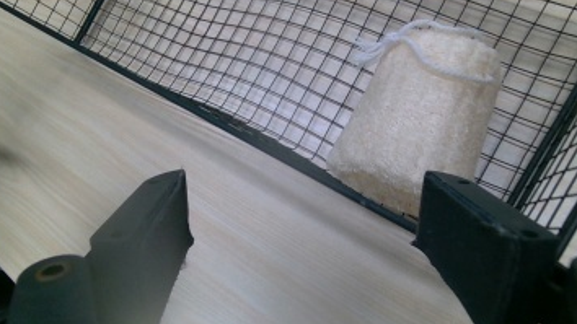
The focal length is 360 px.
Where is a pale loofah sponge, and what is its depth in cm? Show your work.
Pixel: (414, 131)
Opposite edges: (392, 207), (438, 25)
Size in the image = √((438 - 392)² + (207 - 25)²) = 188 px
Actual size ≈ 8.3 cm
Depth = focal length · actual size / size in the image = 360 · 8.3 / 188 = 15.9 cm
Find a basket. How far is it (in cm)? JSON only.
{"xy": [235, 43], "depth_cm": 26.7}
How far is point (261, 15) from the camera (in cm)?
26.3
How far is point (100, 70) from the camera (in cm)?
31.4
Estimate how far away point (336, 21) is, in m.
0.240
